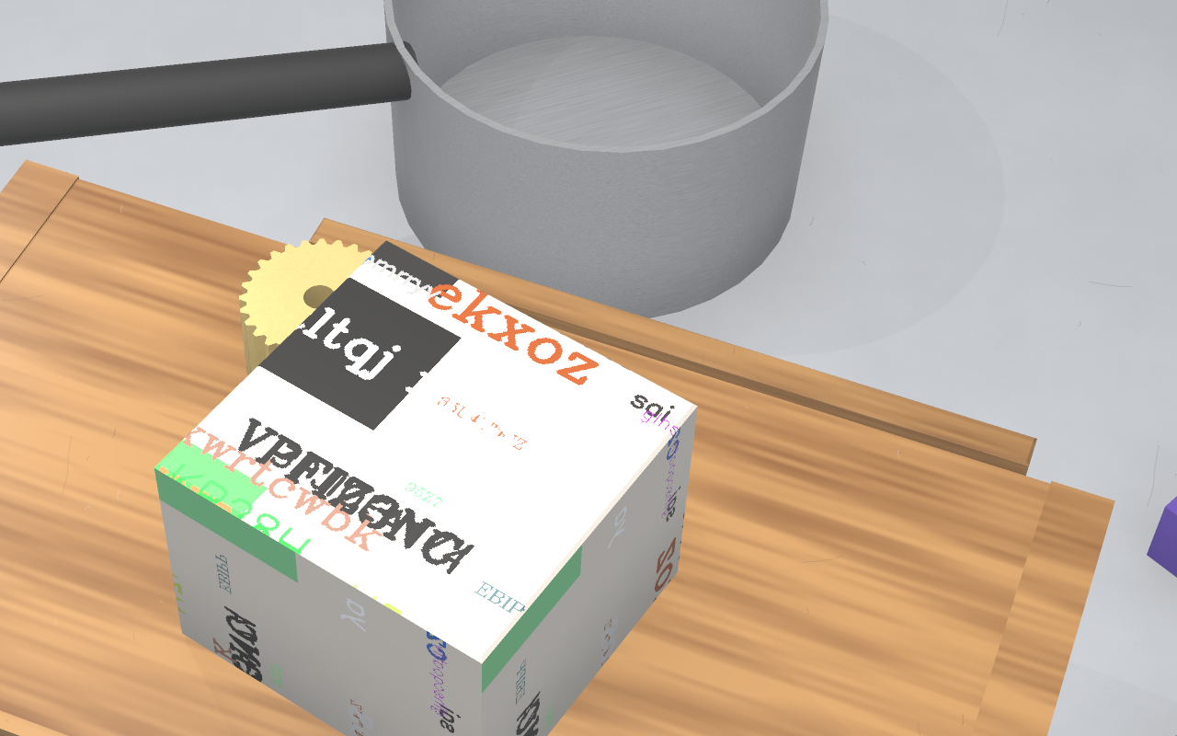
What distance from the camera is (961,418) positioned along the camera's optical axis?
2.422 feet

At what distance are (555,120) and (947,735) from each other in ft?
1.642

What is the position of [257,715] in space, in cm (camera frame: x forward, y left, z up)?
(50.9, 7.3, -7.6)

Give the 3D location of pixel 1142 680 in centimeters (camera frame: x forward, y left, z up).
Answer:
(80.5, -19.3, -10.9)

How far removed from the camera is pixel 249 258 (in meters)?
0.597

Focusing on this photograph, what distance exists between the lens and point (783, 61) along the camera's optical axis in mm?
946

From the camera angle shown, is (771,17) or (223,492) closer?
(223,492)

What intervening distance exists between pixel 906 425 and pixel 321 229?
0.678 ft

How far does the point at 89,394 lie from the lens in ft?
1.857

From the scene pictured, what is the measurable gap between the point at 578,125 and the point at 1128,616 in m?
0.309

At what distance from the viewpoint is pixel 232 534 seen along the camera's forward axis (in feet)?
1.556

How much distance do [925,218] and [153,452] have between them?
1.532ft

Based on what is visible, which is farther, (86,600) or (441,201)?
(441,201)

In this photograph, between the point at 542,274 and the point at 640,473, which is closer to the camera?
the point at 640,473

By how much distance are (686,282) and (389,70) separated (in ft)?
0.464

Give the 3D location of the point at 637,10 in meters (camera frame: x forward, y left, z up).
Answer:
(0.990, -0.021, 0.153)

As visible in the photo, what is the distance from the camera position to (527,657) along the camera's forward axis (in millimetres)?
470

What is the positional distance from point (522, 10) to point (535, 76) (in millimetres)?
29

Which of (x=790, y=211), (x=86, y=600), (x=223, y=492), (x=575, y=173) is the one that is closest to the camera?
(x=223, y=492)

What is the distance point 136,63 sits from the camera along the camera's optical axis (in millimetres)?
986

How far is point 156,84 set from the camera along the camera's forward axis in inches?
32.20

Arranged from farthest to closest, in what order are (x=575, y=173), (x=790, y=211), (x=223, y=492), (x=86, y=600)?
(x=790, y=211), (x=575, y=173), (x=86, y=600), (x=223, y=492)

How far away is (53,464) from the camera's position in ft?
1.810
